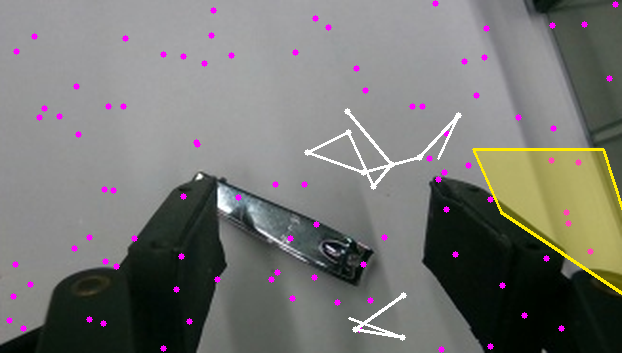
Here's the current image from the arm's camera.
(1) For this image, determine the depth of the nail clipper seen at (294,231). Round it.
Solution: 12 centimeters.
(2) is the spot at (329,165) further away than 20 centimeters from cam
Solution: No.
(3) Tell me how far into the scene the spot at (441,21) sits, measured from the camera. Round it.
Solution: 15 centimeters.
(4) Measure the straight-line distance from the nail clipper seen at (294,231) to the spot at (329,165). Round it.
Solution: 3 centimeters.
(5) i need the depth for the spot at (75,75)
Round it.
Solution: 13 centimeters.
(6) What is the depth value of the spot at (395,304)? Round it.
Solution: 12 centimeters.
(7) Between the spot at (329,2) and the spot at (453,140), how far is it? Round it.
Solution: 6 centimeters.
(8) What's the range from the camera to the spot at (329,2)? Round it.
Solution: 14 centimeters.
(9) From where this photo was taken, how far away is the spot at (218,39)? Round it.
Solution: 14 centimeters.
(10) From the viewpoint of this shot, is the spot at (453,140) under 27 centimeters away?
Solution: Yes.
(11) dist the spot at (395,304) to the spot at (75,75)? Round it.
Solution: 12 centimeters.
